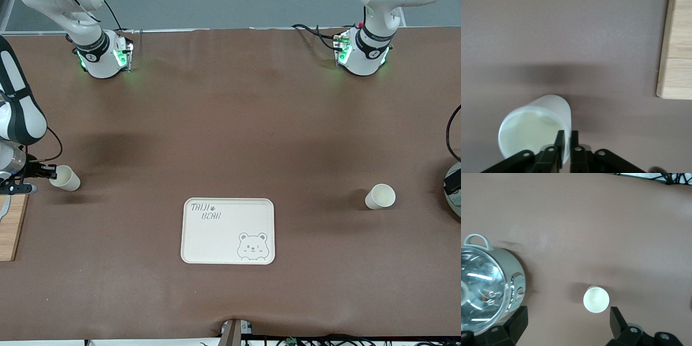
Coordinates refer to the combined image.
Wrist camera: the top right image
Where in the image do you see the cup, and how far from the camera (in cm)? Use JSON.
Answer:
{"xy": [533, 131], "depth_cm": 18.9}

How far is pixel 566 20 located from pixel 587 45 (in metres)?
0.04

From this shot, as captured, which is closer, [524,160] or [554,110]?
[524,160]

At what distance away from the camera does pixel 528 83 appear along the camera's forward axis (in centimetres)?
20.7

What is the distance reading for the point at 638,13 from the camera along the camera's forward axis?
0.18 m

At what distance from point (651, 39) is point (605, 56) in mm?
64

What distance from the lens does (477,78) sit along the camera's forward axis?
210 millimetres

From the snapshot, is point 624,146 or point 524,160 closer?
point 524,160

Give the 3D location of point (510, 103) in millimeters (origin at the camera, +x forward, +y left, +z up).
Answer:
(216, 103, -26)

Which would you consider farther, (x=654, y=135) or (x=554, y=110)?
(x=654, y=135)

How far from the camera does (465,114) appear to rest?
22.5 centimetres

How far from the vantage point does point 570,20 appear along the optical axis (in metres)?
0.18

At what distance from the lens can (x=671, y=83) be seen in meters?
0.18

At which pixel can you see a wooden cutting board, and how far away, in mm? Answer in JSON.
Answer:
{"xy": [677, 54], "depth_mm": 177}

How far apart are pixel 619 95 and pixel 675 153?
13.1 centimetres

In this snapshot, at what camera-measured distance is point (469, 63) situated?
0.21 m

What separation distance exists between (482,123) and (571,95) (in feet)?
0.51

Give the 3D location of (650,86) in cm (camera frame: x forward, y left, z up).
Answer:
(19.7, -10.4, 0.1)

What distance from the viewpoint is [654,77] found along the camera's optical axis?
194 mm
